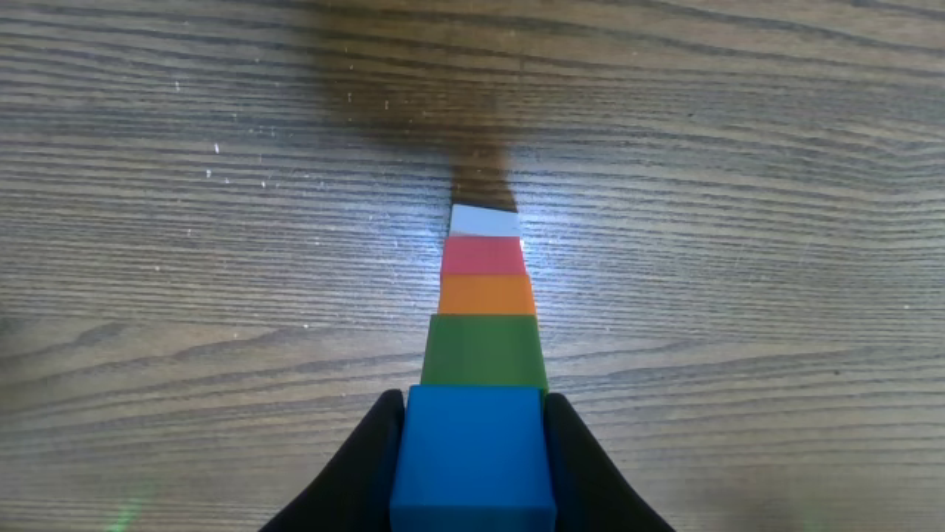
From fingertips to the green cube located at (483, 348), what's the distance? Round it.
Answer: 0.02 m.
